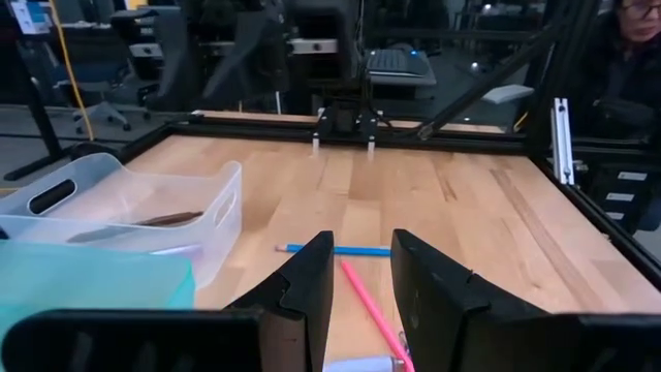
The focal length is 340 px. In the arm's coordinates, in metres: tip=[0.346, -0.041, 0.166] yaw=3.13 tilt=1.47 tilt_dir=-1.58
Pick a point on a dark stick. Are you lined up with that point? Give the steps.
Dark stick: at (166, 219)
Spot straight below the gripper: below the picture
Gap right in the picture ~ -0.208 m
Gap up in the picture ~ 0.258 m
Picture right, in the arm's axes = (cos(yaw), sin(yaw)) = (cos(3.13), sin(3.13)) = (-1.000, 0.012)
Picture up, in the arm's axes = (-sin(yaw), cos(yaw)) = (-0.012, -1.000)
Move = gap right * picture right + gap up * picture up = -0.208 * (-1.000, 0.012) + 0.258 * (-0.012, -1.000) = (0.205, -0.260) m
New position = tip + move = (0.346, -0.041) + (0.205, -0.260) = (0.551, -0.301) m
Distance to move = sqrt(0.205**2 + (-0.260)**2) = 0.331 m
Lined up (within 0.02 m)? 0.331 >= 0.02, so no
